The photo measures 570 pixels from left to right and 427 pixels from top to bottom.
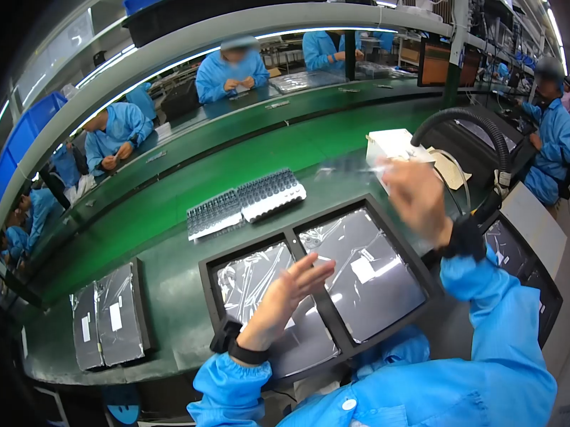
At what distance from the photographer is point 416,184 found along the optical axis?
227 mm

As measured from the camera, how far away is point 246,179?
682mm

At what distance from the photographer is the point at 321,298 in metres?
0.371

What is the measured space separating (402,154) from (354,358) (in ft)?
1.761

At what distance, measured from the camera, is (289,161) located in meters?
0.688

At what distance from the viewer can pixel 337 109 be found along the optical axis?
84.9 cm

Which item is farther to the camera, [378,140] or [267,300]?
[378,140]

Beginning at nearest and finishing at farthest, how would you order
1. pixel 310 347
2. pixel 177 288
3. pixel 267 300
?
pixel 267 300 < pixel 310 347 < pixel 177 288

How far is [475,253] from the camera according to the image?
214 millimetres

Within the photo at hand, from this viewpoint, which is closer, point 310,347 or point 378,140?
point 310,347

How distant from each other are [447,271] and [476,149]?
0.499 meters

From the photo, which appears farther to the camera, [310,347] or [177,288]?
[177,288]

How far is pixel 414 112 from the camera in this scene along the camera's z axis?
2.533 feet

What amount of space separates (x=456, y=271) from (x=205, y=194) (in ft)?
2.242

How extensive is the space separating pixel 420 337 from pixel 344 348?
11.35 inches

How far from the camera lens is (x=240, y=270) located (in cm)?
44.5

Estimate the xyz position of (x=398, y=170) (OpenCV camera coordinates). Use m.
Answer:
(0.134, -0.053, 0.234)

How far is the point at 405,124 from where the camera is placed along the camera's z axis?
79.9cm

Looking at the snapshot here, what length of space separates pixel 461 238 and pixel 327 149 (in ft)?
1.776

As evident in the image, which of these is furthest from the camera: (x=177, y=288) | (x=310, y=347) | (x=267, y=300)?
(x=177, y=288)

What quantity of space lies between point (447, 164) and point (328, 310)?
62.8 cm

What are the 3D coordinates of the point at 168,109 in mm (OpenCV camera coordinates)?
(-835, -718, 1257)

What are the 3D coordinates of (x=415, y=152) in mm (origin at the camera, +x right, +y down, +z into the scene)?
(324, -158, 464)
